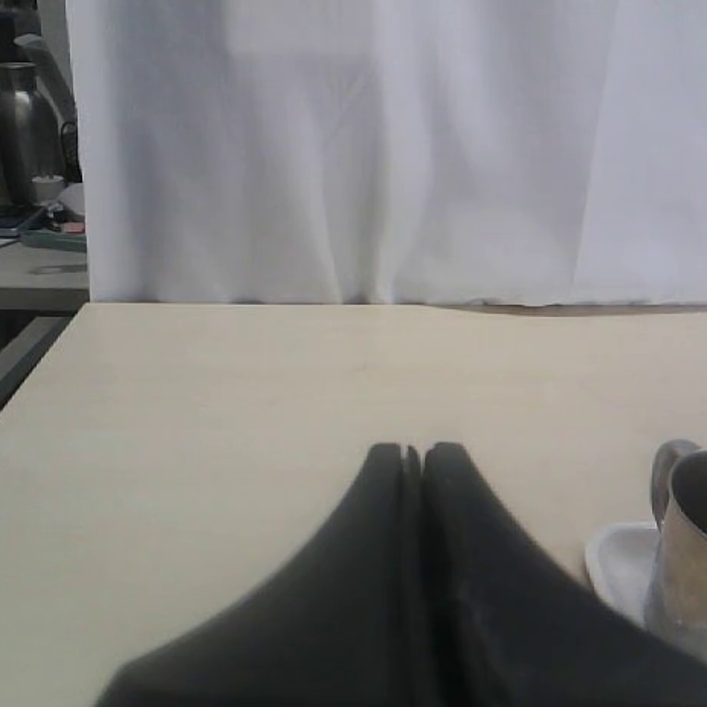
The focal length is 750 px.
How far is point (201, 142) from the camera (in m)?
0.625
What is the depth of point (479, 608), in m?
0.070
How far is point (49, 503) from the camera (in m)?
0.438
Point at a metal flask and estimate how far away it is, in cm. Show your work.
Position in the image: (25, 115)
Edges: (15, 62), (36, 176)
Size in pixels = sqrt((36 - 15)**2 + (176 - 62)**2) = 116 px
Physical size ~ 14.5 cm
Distance = focal length * physical size / size in pixels = 750 * 14.5 / 116 = 93.8 cm
